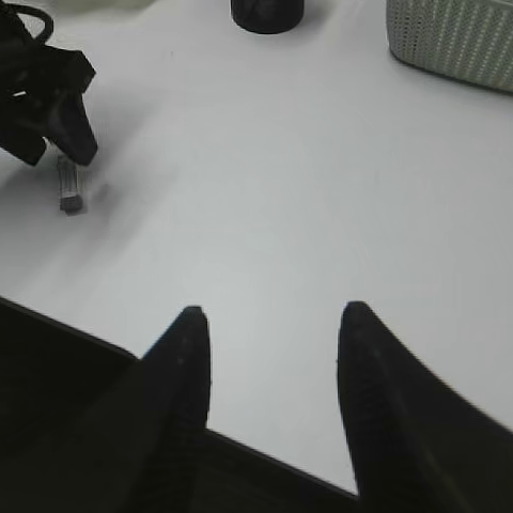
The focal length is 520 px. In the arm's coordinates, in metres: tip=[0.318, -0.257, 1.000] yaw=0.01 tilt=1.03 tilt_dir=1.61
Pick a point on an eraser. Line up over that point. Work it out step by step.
Eraser: at (70, 184)
Going straight down, the gripper lands at: (289, 494)
Offset right in the picture ≈ -0.158 m
Offset up in the picture ≈ 0.209 m
Picture right, in the arm's axes = (cos(yaw), sin(yaw)) = (cos(0.01), sin(0.01)) = (1.000, 0.010)
Picture up, in the arm's axes = (-sin(yaw), cos(yaw)) = (-0.010, 1.000)
Move = offset right * picture right + offset up * picture up = -0.158 * (1.000, 0.010) + 0.209 * (-0.010, 1.000) = (-0.160, 0.207) m
Goal = tip + move = (0.318, -0.257) + (-0.160, 0.207) = (0.158, -0.050) m
Length of the move = sqrt((-0.160)^2 + 0.207^2) = 0.262 m
Already lined up (within 0.02 m)? 0.262 >= 0.02, so no
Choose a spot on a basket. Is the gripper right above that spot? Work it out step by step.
Basket: at (494, 37)
Going straight down, the gripper lands at: (289, 494)
Offset right in the picture ≈ 0.171 m
Offset up in the picture ≈ 0.320 m
Picture right, in the arm's axes = (cos(yaw), sin(yaw)) = (cos(0.01), sin(0.01)) = (1.000, 0.010)
Picture up, in the arm's axes = (-sin(yaw), cos(yaw)) = (-0.010, 1.000)
Move = offset right * picture right + offset up * picture up = 0.171 * (1.000, 0.010) + 0.320 * (-0.010, 1.000) = (0.168, 0.322) m
Goal = tip + move = (0.318, -0.257) + (0.168, 0.322) = (0.486, 0.065) m
Length of the move = sqrt(0.168^2 + 0.322^2) = 0.363 m
Lined up (within 0.02 m)? 0.363 >= 0.02, so no
